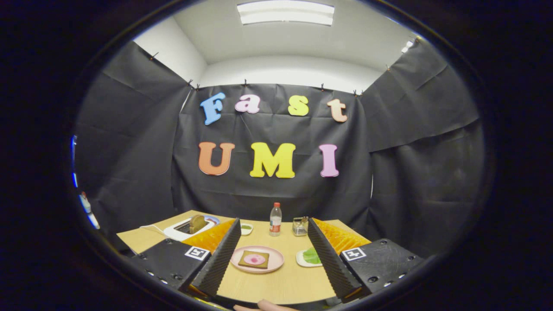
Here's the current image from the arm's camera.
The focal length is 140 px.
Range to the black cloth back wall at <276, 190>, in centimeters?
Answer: 107.0
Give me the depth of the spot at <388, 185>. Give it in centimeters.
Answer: 79.1
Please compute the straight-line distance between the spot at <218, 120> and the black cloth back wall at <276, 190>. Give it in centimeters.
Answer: 87.3
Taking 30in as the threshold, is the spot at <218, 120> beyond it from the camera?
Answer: yep
